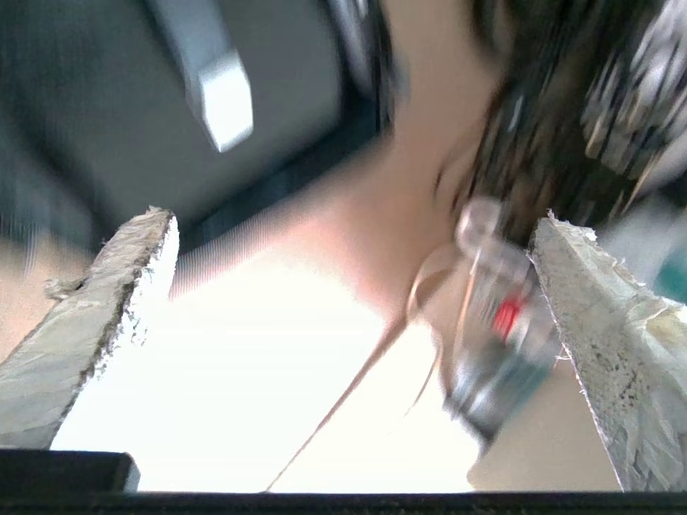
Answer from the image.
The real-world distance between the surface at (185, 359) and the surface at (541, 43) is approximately 53.3 cm.
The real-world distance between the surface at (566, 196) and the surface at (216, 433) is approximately 63.7 cm.
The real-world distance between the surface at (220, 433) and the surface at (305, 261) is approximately 24.4 cm.
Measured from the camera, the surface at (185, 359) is 48.2 cm away.
